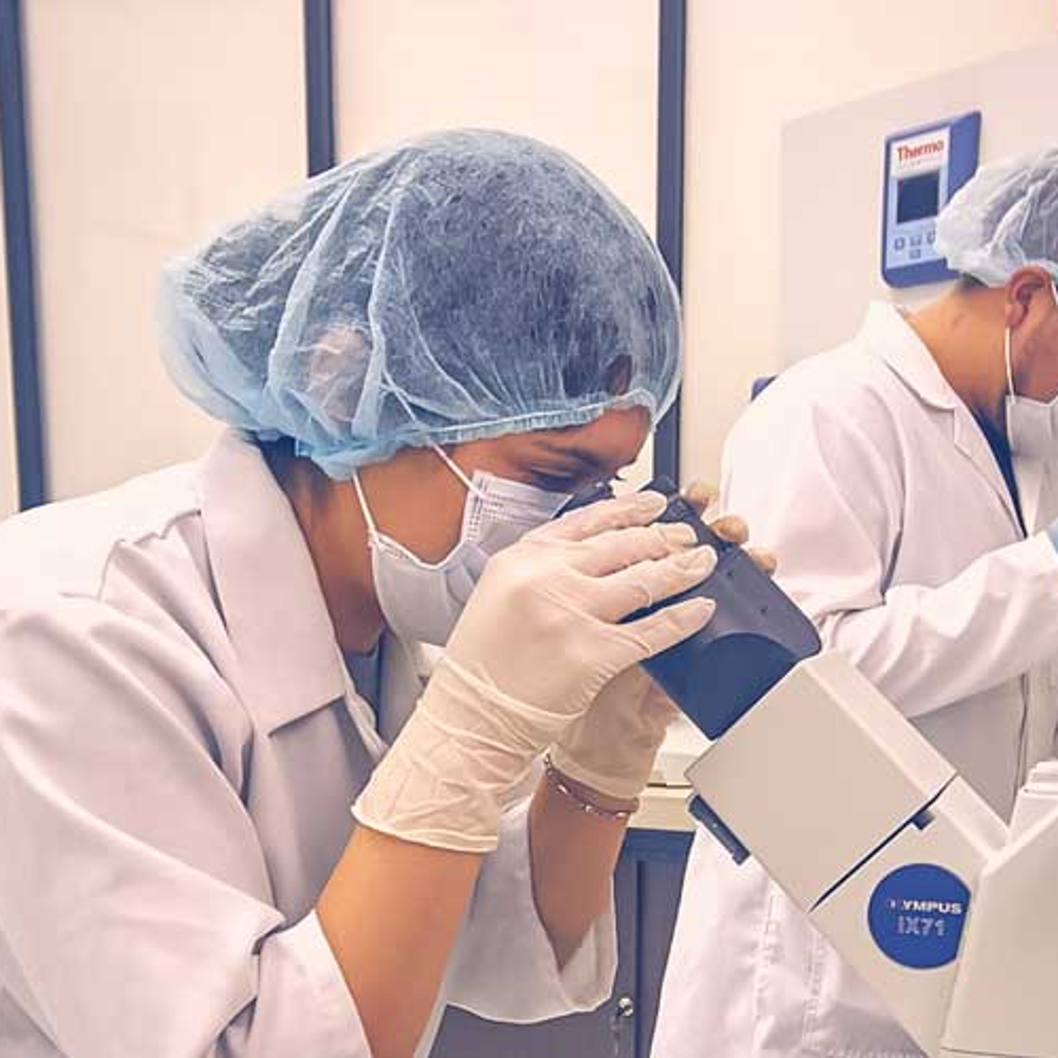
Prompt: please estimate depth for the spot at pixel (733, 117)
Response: 235.2 centimeters

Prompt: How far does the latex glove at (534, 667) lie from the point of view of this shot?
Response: 77.4 centimeters

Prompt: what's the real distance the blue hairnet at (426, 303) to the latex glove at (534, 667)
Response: 19.4 centimeters

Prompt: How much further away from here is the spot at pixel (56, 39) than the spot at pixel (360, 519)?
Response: 169.0 centimeters

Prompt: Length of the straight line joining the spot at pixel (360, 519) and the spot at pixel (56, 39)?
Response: 198.5 centimeters

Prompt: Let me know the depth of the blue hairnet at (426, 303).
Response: 82.1 centimeters

